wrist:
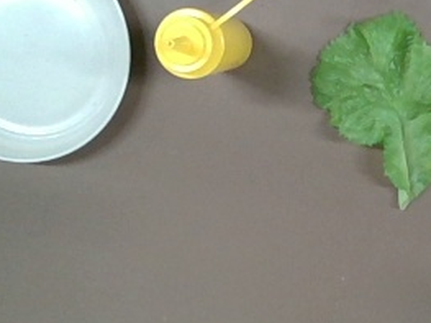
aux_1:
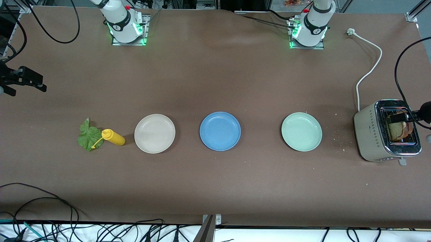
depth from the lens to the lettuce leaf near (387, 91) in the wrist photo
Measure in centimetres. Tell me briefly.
Approximately 52.6 centimeters.
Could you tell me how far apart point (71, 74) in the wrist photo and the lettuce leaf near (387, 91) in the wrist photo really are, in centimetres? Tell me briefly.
Best guess: 28.3 centimeters.
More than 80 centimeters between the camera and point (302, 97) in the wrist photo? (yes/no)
No.
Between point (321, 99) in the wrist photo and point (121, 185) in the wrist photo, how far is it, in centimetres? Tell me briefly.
Approximately 20.2 centimeters.
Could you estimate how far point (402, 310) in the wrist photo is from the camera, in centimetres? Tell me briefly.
Roughly 57.9 centimeters from the viewpoint.
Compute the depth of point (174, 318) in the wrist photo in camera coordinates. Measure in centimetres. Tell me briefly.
Depth: 62.5 centimeters.
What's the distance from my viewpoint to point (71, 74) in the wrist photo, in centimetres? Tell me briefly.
Approximately 59.5 centimeters.
